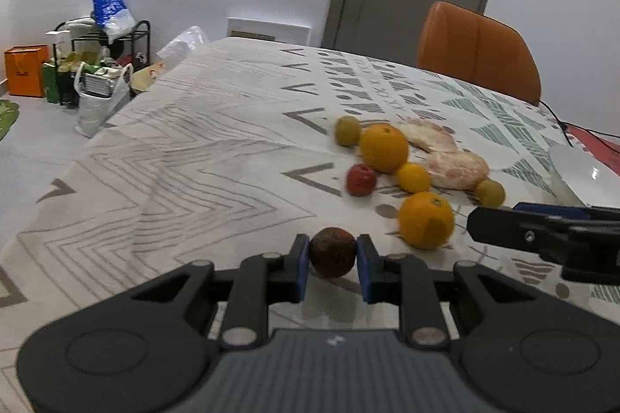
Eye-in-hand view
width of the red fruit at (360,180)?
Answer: 2.2 cm
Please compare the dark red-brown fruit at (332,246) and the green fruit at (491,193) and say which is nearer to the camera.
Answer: The dark red-brown fruit
